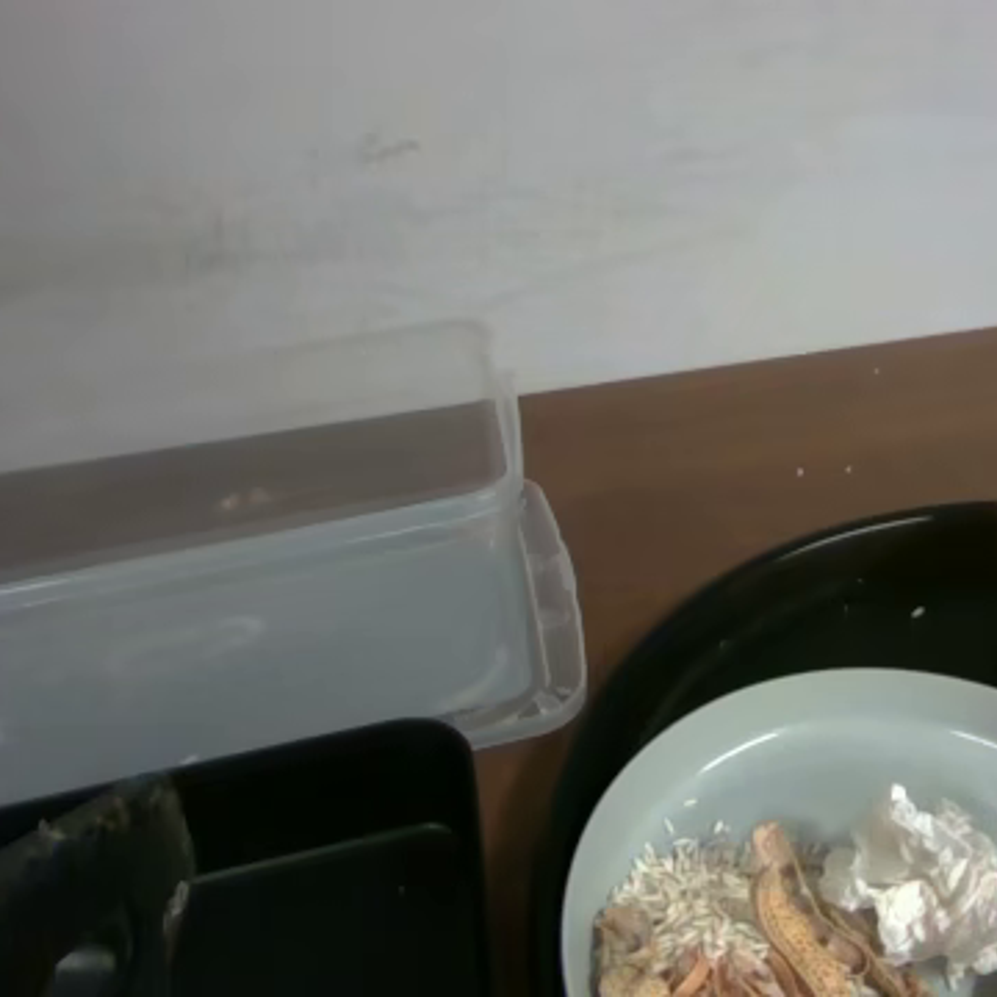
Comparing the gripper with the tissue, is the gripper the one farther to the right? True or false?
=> False
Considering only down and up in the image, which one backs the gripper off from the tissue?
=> up
